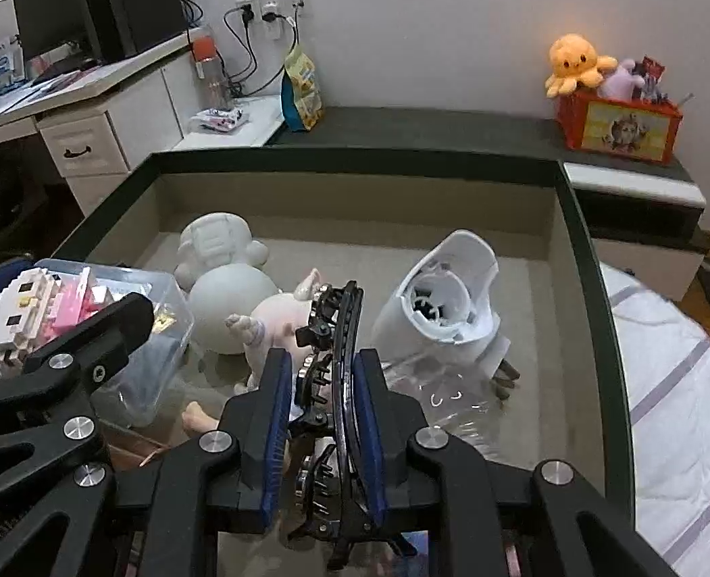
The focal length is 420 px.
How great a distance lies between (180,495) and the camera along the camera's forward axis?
0.199ft

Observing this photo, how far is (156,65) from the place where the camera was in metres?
0.922

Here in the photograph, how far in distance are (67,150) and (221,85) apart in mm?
517

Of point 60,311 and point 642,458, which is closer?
point 60,311

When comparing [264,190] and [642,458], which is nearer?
[642,458]

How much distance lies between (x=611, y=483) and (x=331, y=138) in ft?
3.437

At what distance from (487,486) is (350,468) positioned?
0.142ft

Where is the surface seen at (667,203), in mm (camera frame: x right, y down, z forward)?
(755, -184, 775)

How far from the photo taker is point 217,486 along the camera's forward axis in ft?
0.226

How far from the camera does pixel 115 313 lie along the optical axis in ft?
0.366

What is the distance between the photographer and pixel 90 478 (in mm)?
60

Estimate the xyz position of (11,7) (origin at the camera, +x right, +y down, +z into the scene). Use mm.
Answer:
(-1530, -1253, 1052)

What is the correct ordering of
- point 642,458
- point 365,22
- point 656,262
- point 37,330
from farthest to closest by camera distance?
point 365,22 > point 656,262 > point 642,458 > point 37,330

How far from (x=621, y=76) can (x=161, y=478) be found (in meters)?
1.115

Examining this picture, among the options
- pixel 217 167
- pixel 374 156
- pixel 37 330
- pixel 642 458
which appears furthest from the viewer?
pixel 217 167

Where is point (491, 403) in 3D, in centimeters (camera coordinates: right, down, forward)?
(5.8, 4.8, 16.5)

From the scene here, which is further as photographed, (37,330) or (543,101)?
(543,101)

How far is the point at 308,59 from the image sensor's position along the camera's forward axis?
1066 mm

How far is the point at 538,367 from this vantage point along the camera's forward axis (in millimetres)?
180

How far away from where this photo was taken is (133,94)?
2.811 ft

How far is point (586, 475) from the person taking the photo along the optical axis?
11.8cm

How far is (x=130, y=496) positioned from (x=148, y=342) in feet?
0.267

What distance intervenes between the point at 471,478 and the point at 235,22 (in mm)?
1341
